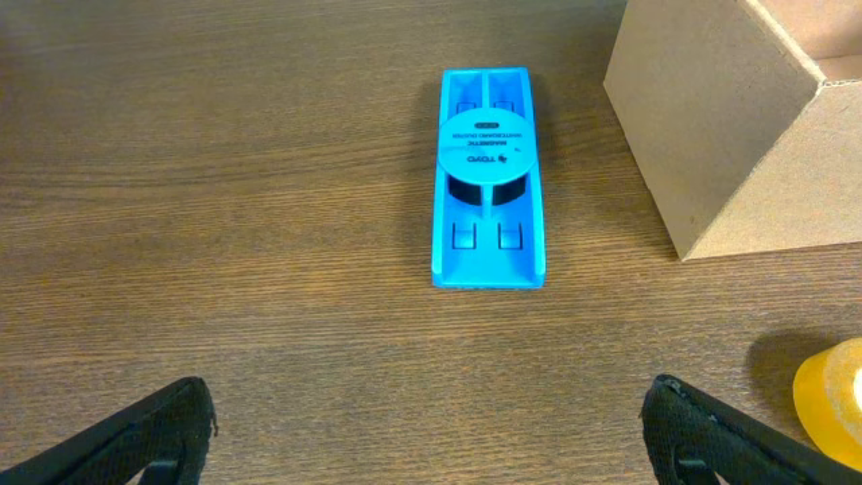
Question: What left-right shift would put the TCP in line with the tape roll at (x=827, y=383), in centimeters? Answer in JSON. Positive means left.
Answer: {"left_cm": -14.8}

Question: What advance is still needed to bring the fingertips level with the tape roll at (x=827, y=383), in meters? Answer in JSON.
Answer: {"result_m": 0.052}

